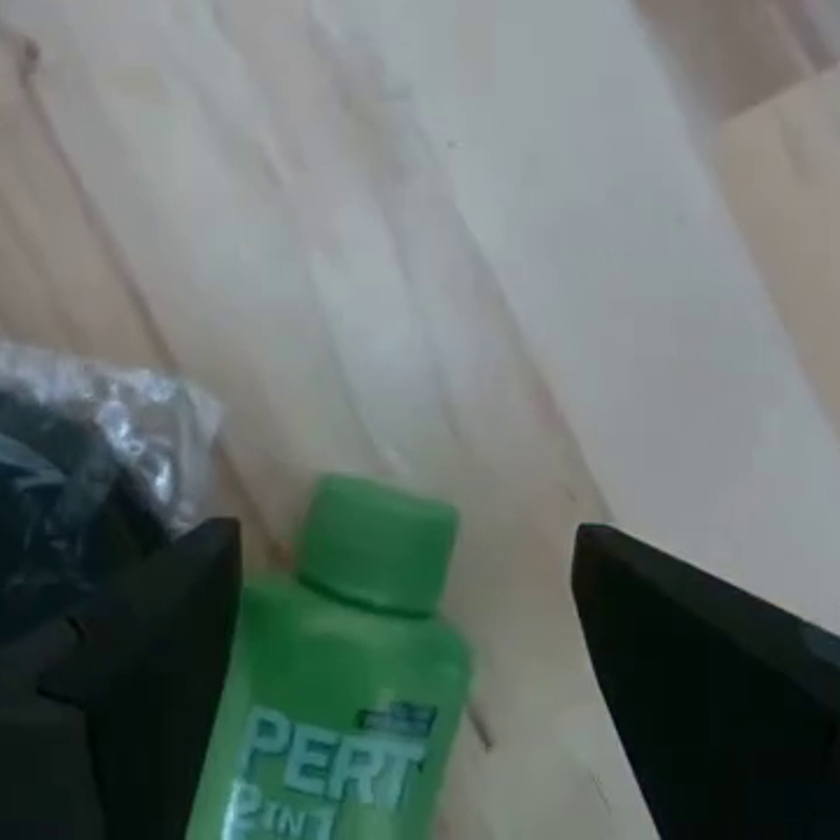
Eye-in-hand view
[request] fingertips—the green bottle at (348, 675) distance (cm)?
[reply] 1.9
